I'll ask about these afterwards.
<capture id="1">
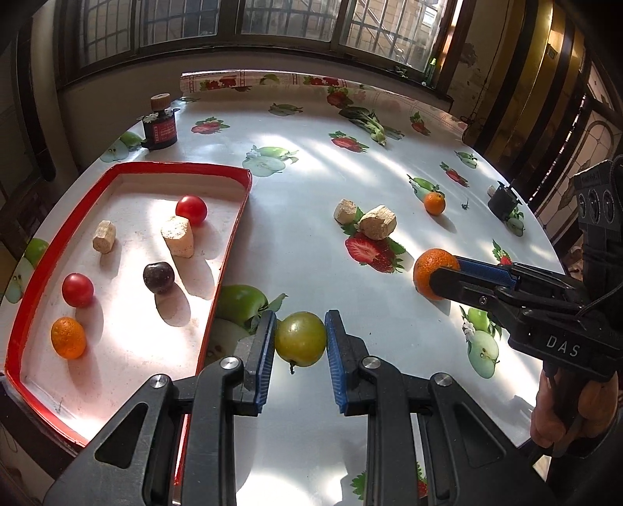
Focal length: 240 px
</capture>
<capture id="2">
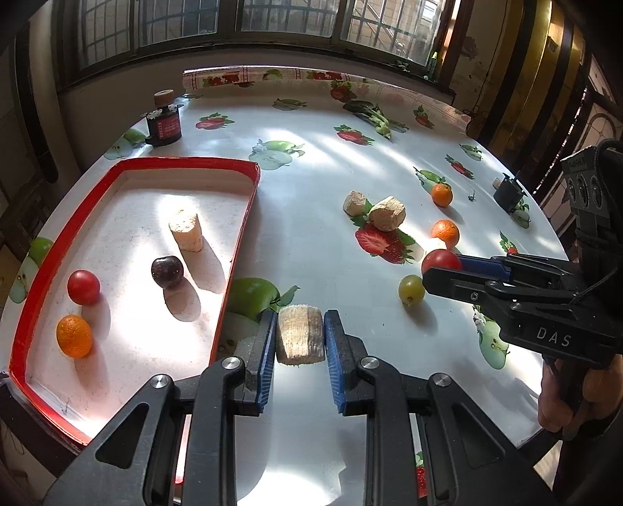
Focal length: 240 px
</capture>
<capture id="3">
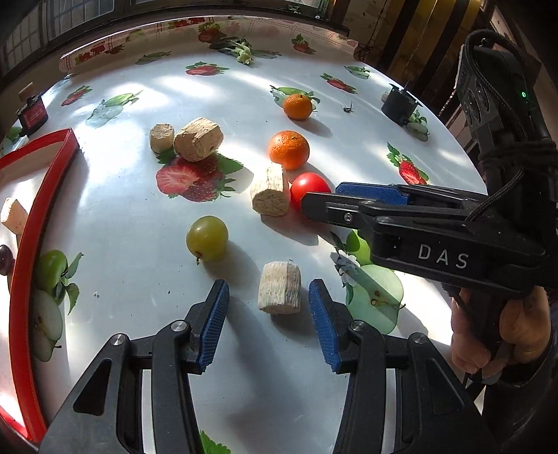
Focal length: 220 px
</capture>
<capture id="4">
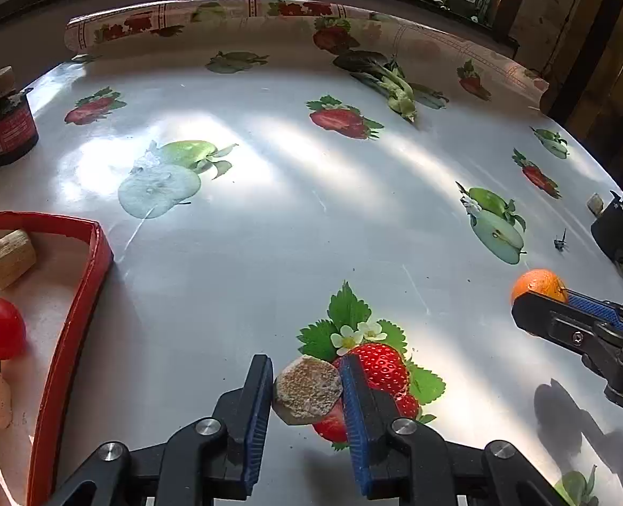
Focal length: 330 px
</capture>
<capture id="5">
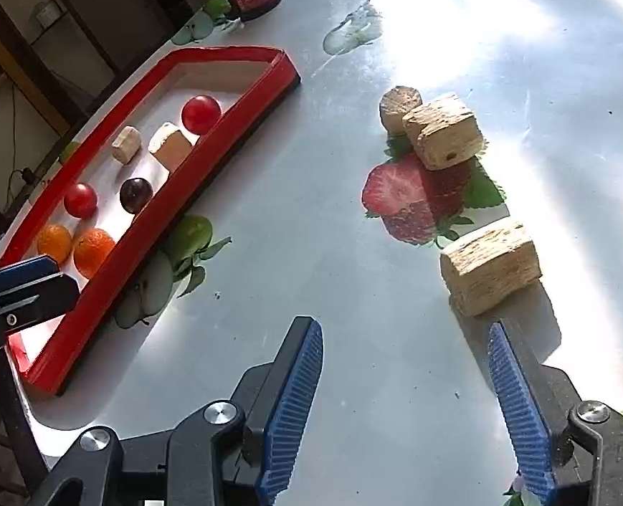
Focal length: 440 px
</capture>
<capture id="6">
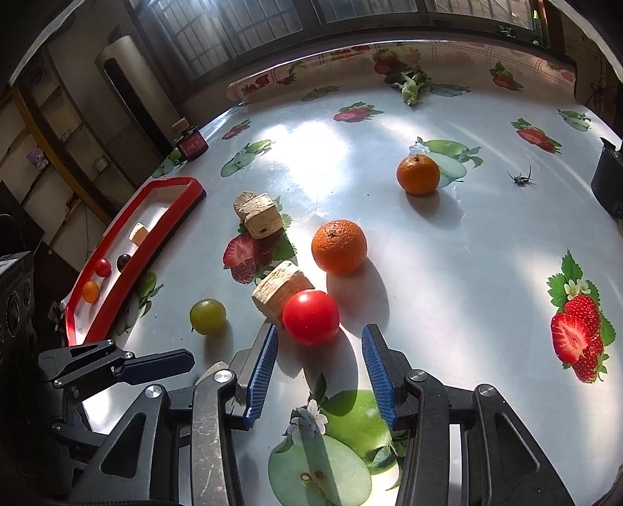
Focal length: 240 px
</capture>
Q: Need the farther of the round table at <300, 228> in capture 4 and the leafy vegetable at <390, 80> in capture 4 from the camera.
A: the leafy vegetable
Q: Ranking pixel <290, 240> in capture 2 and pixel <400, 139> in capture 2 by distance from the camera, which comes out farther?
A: pixel <400, 139> in capture 2
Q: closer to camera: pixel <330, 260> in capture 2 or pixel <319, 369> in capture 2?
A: pixel <319, 369> in capture 2
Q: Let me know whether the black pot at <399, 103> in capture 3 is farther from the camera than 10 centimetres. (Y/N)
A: Y
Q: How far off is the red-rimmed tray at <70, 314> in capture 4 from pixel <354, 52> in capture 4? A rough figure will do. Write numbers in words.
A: forty-eight centimetres
